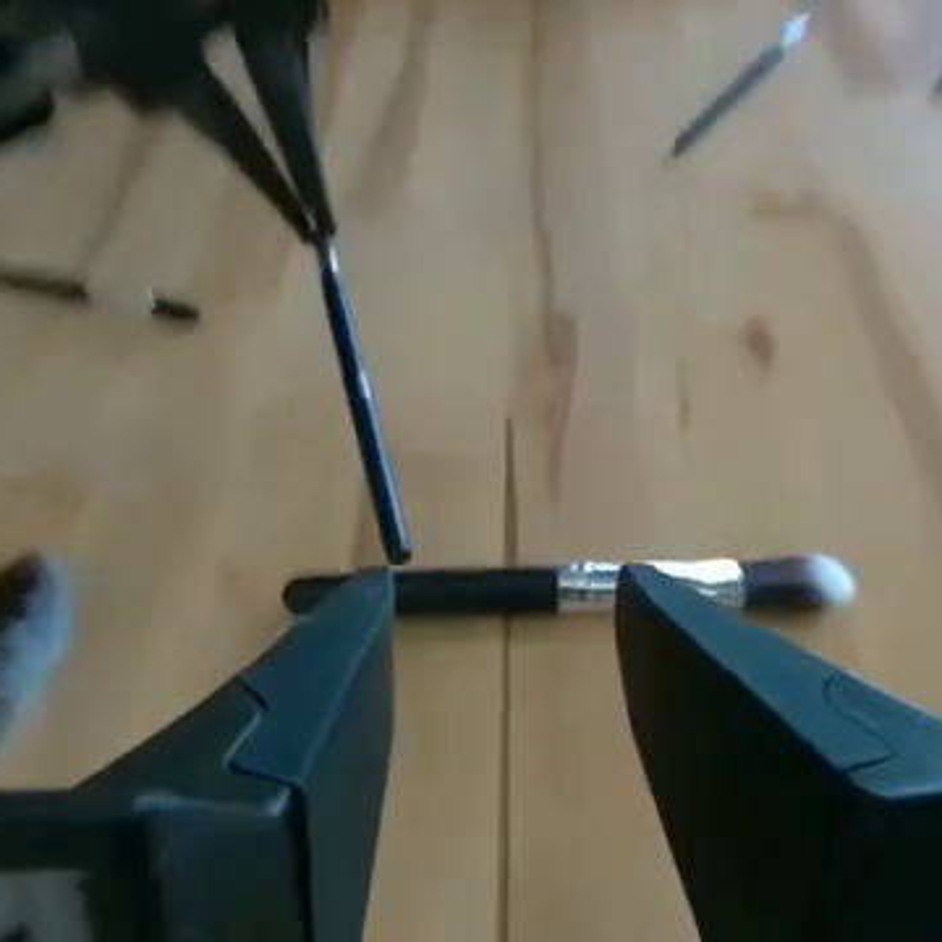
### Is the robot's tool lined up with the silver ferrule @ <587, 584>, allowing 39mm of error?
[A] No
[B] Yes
A

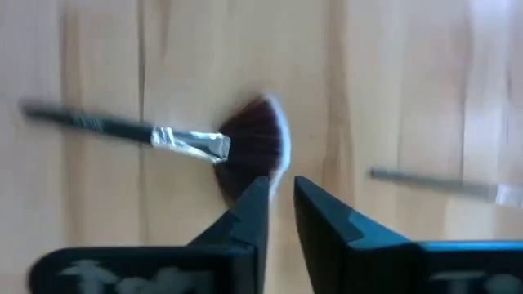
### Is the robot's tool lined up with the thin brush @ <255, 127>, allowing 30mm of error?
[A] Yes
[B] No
A

